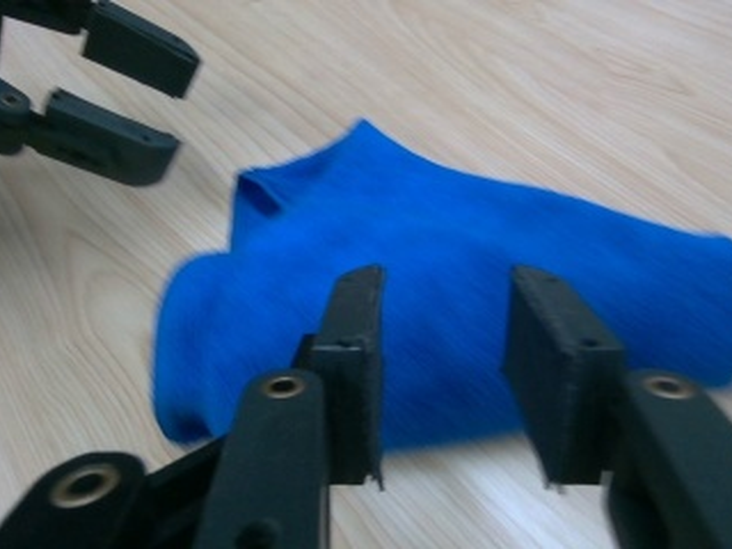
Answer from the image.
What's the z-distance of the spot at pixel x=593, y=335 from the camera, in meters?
~0.072m
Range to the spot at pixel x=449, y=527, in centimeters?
~14.9cm
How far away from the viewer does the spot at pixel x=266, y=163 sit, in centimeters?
~24.4cm
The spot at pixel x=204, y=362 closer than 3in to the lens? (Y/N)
N
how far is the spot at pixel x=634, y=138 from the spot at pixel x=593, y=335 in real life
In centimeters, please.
~20.6cm
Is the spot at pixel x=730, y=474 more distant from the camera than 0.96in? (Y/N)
Y
